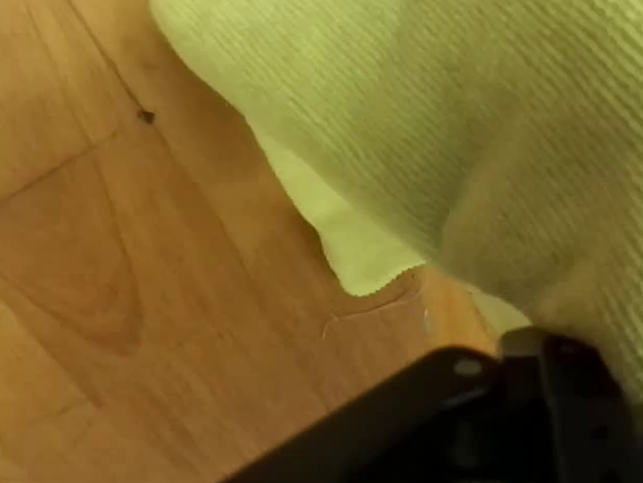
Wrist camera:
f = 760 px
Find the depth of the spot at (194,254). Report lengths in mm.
approximately 309 millimeters
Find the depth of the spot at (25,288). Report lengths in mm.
approximately 288 millimeters
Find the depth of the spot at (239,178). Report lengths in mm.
approximately 311 millimeters
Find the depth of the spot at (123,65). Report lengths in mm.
approximately 285 millimeters
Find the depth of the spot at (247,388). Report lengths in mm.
approximately 331 millimeters
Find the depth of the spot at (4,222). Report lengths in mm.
approximately 280 millimeters
